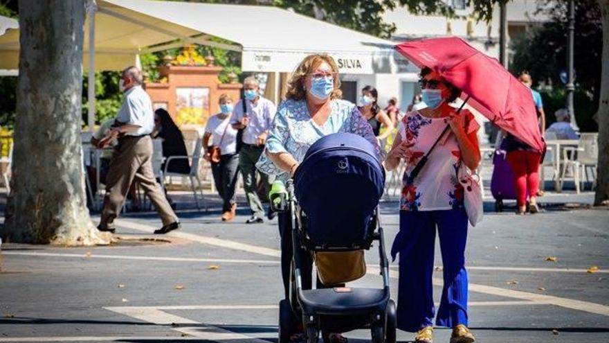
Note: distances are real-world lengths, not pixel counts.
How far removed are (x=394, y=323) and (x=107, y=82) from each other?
3460 centimetres

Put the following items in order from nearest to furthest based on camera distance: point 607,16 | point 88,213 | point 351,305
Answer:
point 351,305 < point 88,213 < point 607,16

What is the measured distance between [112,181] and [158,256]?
2945mm

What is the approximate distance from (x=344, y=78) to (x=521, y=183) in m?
34.3

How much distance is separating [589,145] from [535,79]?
30944mm

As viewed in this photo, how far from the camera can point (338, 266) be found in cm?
905

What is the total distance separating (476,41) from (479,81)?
56698 millimetres

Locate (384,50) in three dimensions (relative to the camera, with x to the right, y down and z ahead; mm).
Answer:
(1216, -1831, 24844)

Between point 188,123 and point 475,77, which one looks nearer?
point 475,77

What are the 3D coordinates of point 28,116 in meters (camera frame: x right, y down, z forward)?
(-2.88, -0.57, 17.06)

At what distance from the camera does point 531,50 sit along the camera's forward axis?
196ft

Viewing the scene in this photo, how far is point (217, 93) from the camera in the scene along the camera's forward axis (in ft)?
123

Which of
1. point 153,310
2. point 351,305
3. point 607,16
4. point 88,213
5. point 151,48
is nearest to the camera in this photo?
point 351,305

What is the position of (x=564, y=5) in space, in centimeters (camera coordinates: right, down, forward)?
(875, -560, 5503)

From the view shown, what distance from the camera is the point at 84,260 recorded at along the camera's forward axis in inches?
611

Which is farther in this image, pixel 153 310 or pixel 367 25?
pixel 367 25

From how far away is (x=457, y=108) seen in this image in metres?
10.3

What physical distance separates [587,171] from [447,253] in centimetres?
2443

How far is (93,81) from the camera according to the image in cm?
2480

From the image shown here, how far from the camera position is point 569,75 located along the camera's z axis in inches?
1725

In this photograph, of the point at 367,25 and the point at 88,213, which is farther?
the point at 367,25

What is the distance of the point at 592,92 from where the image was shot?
182 feet

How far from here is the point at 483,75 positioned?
10102 mm
